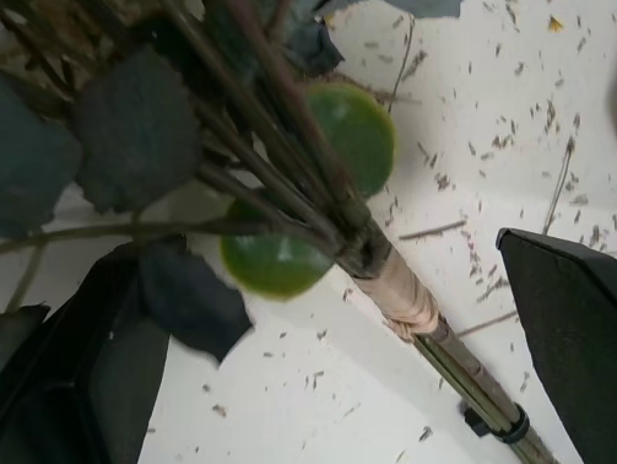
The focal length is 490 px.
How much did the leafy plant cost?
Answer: Can't tell from the photo.
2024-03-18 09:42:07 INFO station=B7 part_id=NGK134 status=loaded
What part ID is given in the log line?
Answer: The part ID is NGK134.
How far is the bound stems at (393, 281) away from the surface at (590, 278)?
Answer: 4.3 cm
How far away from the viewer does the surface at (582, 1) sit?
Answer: 15.0 cm
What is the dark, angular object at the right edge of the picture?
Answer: It looks like one of the gripper's black fingers.
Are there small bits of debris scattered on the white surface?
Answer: Yes, lots of small bits.
